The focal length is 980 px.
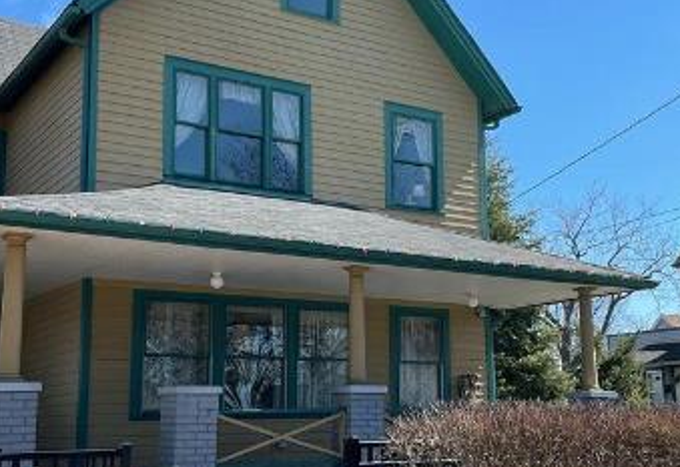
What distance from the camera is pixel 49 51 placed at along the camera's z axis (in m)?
13.6

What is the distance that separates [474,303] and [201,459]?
5830mm

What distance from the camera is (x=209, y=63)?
13756mm

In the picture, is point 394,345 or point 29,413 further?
point 394,345

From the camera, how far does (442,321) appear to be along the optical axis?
49.9 ft

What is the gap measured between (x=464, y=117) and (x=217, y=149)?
15.0 ft

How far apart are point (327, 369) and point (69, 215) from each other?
5.47 m

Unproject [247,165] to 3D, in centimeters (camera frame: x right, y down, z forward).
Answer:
(-129, -96, 1388)

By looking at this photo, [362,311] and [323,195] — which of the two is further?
[323,195]

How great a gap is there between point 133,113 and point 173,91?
0.69m

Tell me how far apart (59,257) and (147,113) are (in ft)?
9.13

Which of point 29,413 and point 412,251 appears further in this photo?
point 412,251

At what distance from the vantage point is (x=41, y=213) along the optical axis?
934 cm

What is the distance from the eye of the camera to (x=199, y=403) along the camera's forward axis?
10.3 m

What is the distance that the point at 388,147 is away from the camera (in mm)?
15172

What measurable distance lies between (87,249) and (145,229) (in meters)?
1.13

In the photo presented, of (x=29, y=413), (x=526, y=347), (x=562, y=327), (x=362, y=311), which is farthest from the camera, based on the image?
(x=562, y=327)

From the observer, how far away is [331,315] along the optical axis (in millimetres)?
14108

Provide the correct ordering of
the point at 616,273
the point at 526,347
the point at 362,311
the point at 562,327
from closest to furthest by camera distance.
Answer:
the point at 362,311, the point at 616,273, the point at 526,347, the point at 562,327

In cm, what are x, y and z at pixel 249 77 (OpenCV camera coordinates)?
(-127, -222, 1404)

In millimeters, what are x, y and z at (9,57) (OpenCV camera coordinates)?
(-5839, -3115, 17693)

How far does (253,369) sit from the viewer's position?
1331 cm

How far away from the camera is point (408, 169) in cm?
1546
